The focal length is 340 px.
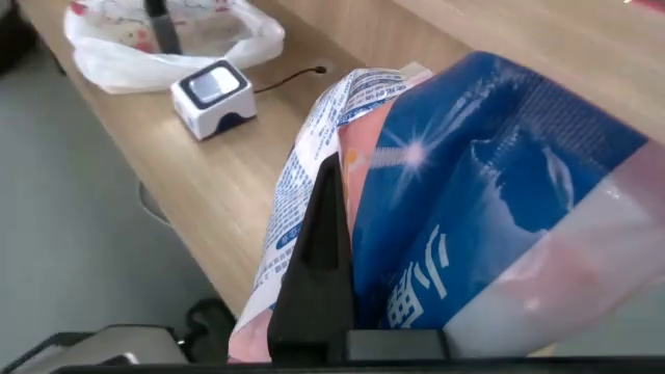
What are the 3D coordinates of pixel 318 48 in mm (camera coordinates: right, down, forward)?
(-31, -291, 716)

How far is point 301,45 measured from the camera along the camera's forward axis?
716mm

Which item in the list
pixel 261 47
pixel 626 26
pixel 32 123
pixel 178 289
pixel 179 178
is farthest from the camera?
pixel 32 123

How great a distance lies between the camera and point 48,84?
1.559 metres

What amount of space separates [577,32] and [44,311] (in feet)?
4.589

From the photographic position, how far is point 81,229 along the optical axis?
1162mm

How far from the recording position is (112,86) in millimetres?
570

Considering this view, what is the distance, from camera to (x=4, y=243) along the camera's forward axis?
111.0cm

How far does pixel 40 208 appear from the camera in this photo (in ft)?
3.913

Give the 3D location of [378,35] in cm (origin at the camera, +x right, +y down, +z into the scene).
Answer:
(8.0, -26.4, 59.5)

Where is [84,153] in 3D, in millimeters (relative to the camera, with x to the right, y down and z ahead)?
(-1002, -131, 1352)

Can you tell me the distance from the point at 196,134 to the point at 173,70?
140 millimetres

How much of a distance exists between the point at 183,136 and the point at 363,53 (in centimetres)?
35.8

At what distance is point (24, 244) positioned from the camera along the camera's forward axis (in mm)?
1115

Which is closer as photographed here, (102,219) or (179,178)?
(179,178)

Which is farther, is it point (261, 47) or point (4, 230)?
point (4, 230)

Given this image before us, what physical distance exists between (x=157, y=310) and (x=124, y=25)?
0.804 m

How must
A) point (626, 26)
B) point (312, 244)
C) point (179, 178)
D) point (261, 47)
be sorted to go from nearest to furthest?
point (312, 244)
point (626, 26)
point (179, 178)
point (261, 47)

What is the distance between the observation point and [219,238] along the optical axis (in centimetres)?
43.1

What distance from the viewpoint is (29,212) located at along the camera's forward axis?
118.2 centimetres

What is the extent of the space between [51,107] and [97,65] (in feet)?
4.212

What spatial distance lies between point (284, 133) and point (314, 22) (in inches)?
11.84

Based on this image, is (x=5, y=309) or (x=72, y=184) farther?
(x=72, y=184)
